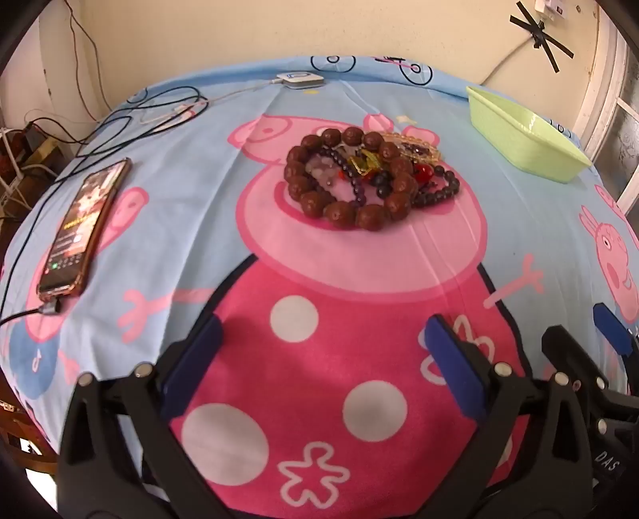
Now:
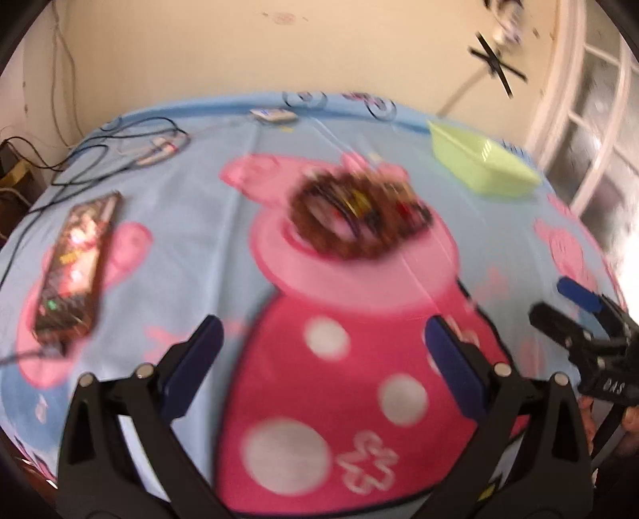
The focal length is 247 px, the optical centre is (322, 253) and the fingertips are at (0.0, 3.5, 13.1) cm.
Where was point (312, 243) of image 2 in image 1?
[302, 206]
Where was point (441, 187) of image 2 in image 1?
[476, 156]
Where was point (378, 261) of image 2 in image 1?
[381, 232]
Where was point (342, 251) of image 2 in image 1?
[334, 216]
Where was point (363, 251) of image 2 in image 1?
[360, 217]
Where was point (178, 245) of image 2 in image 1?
[169, 208]
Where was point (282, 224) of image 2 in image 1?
[276, 185]
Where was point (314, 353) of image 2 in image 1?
[276, 334]
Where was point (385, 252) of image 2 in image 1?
[391, 222]
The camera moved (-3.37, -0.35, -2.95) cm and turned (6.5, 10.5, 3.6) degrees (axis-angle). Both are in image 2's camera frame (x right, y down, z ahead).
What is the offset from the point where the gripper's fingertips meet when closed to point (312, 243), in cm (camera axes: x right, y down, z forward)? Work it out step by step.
In image 1: (302, 206)
Lens distortion: small
Corrected for the turn = (302, 206) rotated by (-6.5, -10.5, -3.6) degrees = (254, 236)
Parallax in x = 254 - 312 = -58 px
Pixels from centre = 254 - 322 = -68 px
Depth = (focal length · move right - pixels from centre · move ahead) / parallax = (247 · (-3.37) - (-68) · (-2.95)) / (-58) = (-832.39 - 200.6) / (-58) = -1032.99 / (-58) = 17.8 cm
Right of the camera = (x - centre x) · depth / focal length = (312 - 322) · 17.8 / 247 = -0.7 cm
Down from the camera = (y - centre y) · depth / focal length = (243 - 253) · 17.8 / 247 = -0.7 cm
Offset = (right, down, depth) - fingertips = (-0.7, -0.7, 17.8) - (0.0, 3.5, 13.1) = (-0.7, -4.2, 4.7) cm
Between the fingers? no
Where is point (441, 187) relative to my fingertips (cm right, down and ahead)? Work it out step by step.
In image 1: (476, 156)
Lens distortion: too large to triangulate
Depth ≈ 28.0 cm
Right of the camera ≈ 15.1 cm
Down from the camera ≈ -8.3 cm
Offset = (right, down, depth) - fingertips = (15.1, -8.3, 28.0) - (0.0, 3.5, 13.1) = (15.1, -11.8, 14.9) cm
Between the fingers? no
